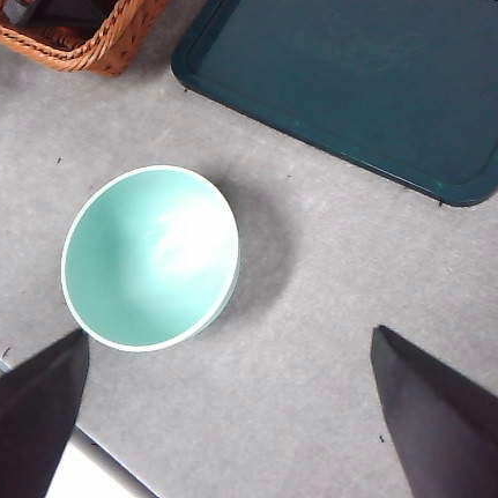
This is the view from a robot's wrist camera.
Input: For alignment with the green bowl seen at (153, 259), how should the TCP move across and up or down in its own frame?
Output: Shift 58 mm to the left and 96 mm down.
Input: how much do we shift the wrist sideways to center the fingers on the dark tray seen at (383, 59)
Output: 111 mm to the right.
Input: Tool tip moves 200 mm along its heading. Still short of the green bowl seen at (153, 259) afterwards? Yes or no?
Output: yes
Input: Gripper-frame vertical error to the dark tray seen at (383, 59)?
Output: 43 mm up relative to the gripper axis.
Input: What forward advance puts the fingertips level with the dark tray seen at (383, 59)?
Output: Approximately 292 mm.
